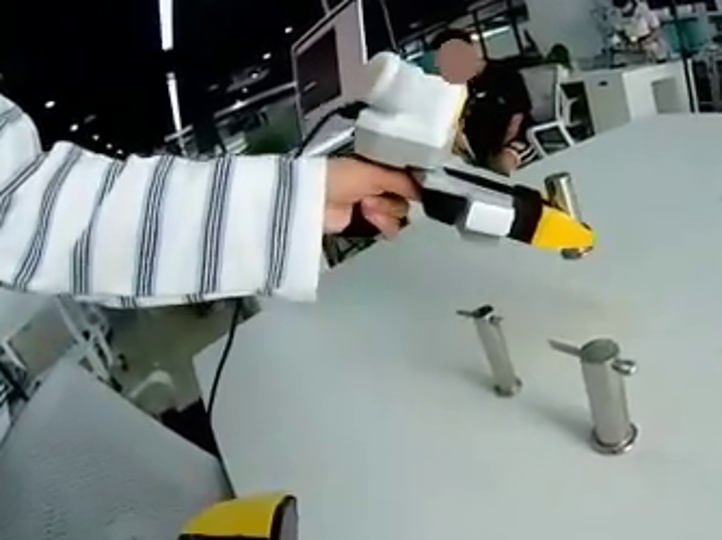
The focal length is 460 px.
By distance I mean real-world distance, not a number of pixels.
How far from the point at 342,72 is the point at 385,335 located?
58.6 cm

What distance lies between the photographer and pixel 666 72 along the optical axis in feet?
9.583

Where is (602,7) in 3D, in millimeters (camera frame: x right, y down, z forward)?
(2639, -3318, 4387)

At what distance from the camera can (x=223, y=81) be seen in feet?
15.333

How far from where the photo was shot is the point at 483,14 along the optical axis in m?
5.099

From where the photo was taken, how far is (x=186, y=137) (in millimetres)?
4762

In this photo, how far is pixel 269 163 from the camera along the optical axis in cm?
31.7

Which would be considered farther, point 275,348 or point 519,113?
point 519,113

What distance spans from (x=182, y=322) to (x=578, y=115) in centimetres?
369.9

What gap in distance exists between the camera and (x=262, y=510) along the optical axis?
0.341 feet

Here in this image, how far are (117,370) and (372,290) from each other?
364.2 cm

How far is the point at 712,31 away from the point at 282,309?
18.682 ft

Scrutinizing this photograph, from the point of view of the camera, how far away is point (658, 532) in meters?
0.149

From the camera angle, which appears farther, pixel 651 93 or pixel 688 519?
pixel 651 93

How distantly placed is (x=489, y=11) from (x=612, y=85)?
2.936 m

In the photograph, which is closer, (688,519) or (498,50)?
(688,519)

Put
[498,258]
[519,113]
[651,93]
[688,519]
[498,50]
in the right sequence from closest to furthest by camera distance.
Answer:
1. [688,519]
2. [498,258]
3. [519,113]
4. [651,93]
5. [498,50]

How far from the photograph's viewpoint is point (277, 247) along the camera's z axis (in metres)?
0.310

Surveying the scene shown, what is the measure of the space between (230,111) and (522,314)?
5.069m

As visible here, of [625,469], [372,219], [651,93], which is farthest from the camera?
[651,93]

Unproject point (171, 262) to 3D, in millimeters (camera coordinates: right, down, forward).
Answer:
(-131, -7, 295)

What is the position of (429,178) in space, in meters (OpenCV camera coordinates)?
(0.043, -0.061, 0.299)

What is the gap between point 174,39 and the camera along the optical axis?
415.6cm
